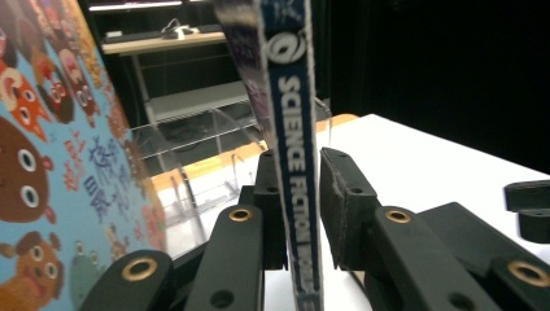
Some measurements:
In camera coordinates, point (366, 204) has a depth of 0.076 metres.
The z-distance from the camera to point (353, 210) is 0.076 metres.
The vector from point (353, 210) to point (366, 204) has a length of 0.004 metres.
